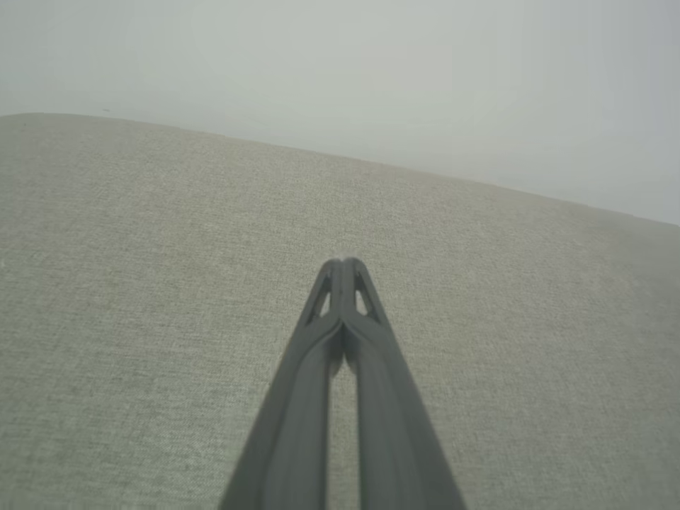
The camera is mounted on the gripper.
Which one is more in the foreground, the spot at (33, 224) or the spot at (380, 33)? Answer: The spot at (33, 224).
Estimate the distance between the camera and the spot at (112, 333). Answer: 19.6 cm.
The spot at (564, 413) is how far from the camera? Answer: 20.7 cm.
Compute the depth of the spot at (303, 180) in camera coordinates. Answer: 36.4 cm.
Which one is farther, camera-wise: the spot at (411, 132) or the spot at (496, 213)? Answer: The spot at (411, 132).
